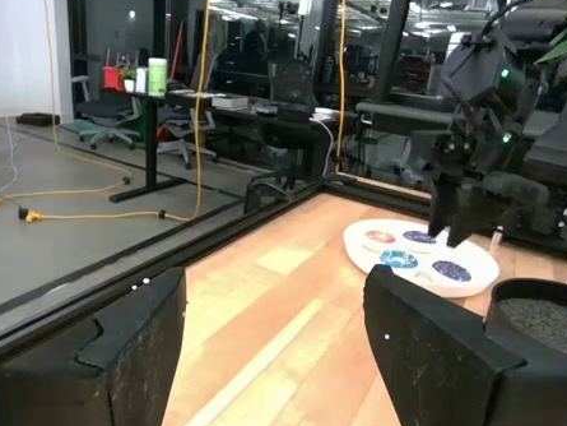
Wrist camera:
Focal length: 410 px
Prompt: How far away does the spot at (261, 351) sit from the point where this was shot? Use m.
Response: The spot at (261, 351) is at a depth of 0.372 metres.

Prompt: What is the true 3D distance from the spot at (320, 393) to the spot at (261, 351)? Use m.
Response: Measured point to point, the spot at (320, 393) and the spot at (261, 351) are 0.065 metres apart.

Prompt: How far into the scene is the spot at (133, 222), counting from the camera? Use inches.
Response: The camera sees the spot at (133, 222) at a depth of 103.0 inches.

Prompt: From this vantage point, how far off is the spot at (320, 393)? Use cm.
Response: Seen from the camera, the spot at (320, 393) lies at a depth of 33.5 centimetres.

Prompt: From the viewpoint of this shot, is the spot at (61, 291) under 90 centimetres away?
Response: No.

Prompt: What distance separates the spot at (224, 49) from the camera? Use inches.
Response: From the lens, the spot at (224, 49) is about 151.9 inches away.

